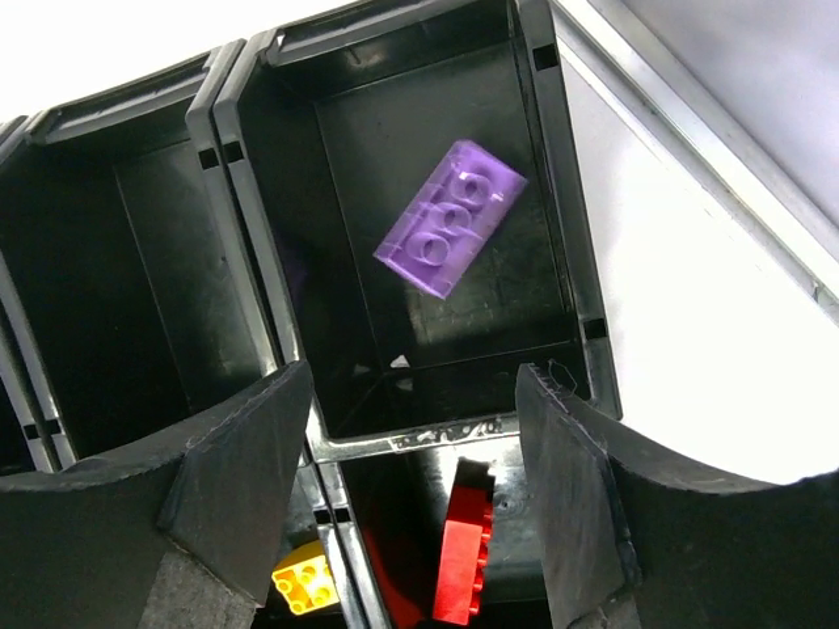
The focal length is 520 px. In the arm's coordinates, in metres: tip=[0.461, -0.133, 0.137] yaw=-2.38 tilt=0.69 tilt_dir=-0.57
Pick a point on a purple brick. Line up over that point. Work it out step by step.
Purple brick: at (450, 218)
Spot straight below the gripper: (465, 302)
Error right in the picture ~ -0.002 m
Error up in the picture ~ 0.042 m
Picture right, in the arm's axes = (cos(yaw), sin(yaw)) = (cos(-2.38), sin(-2.38)) = (-0.724, -0.690)
Picture up, in the arm's axes = (-sin(yaw), cos(yaw)) = (0.690, -0.724)
Move = error right * picture right + error up * picture up = -0.002 * (-0.724, -0.690) + 0.042 * (0.690, -0.724) = (0.030, -0.029) m
New position = tip + move = (0.461, -0.133) + (0.030, -0.029) = (0.491, -0.162) m
Distance to move = sqrt(0.030**2 + (-0.029)**2) = 0.042 m
Lined up before moving (within 0.02 m)? 0.042 >= 0.02, so no
